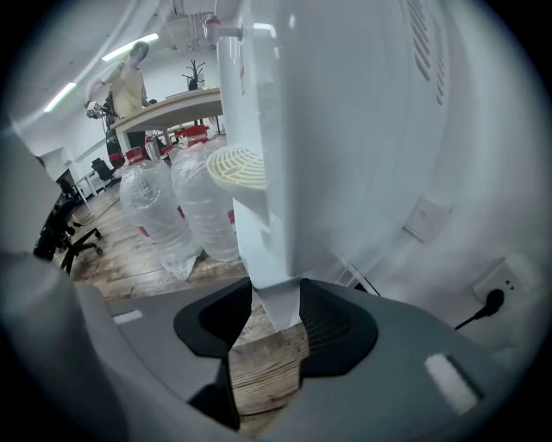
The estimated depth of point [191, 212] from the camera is 39cm.
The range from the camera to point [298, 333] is 31cm.
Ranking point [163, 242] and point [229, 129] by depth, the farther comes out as point [163, 242].
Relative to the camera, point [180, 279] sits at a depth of 46cm.
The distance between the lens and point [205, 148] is 31cm.
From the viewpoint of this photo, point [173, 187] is 36cm away.
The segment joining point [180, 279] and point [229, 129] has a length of 60cm.
